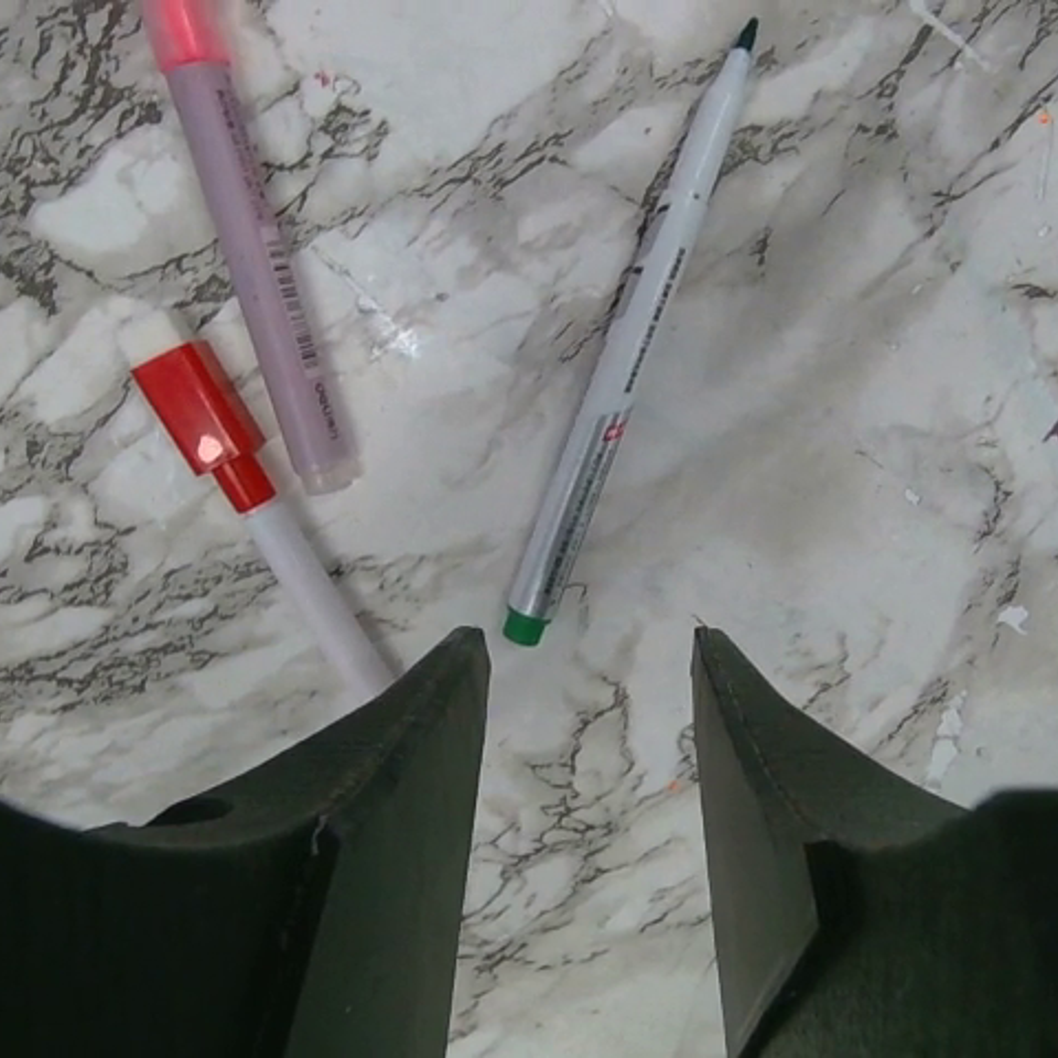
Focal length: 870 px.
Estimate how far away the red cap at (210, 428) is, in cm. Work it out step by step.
True span ≈ 3.3 cm
Edges: (166, 353), (256, 505)
Span in pixels = √((256 - 166)² + (505 - 353)²) = 177 px
Distance = focal length × true span / span in pixels = 870 × 3.3 / 177 = 16.2 cm
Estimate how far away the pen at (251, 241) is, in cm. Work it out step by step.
True span ≈ 1.1 cm
Edges: (223, 251), (281, 232)
Span in pixels = √((281 - 223)² + (251 - 232)²) = 61 px
Distance = focal length × true span / span in pixels = 870 × 1.1 / 61 = 15.7 cm
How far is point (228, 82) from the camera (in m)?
0.15
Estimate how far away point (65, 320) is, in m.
0.17
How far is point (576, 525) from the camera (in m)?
0.19
